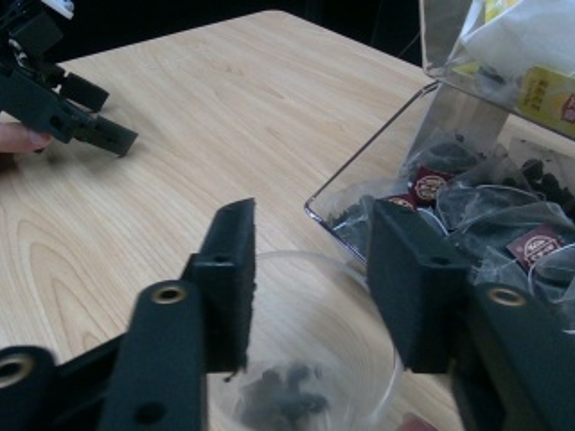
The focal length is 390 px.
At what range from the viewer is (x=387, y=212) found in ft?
0.32

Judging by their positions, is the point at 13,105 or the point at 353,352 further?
the point at 13,105

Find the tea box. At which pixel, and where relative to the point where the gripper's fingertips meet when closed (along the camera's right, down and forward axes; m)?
[525,223], offset (0.103, -0.003, 0.067)

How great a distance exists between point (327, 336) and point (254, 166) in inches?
6.61

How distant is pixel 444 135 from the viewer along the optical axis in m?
0.23

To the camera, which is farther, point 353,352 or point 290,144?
point 290,144

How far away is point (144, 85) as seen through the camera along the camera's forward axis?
438mm

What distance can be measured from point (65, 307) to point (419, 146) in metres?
0.23

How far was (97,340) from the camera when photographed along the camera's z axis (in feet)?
0.72

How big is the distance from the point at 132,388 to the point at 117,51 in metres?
0.55

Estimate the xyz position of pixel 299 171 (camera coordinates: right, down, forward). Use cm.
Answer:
(1.0, -3.8, 33.9)

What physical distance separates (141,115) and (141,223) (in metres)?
0.16

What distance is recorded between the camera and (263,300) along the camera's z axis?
245mm

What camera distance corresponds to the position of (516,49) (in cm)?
14.0

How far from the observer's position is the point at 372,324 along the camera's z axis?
9.35 inches

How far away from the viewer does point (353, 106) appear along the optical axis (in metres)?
0.43

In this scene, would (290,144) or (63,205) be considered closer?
(63,205)

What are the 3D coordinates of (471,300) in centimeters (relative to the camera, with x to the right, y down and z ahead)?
(3.3, 1.6, 7.2)
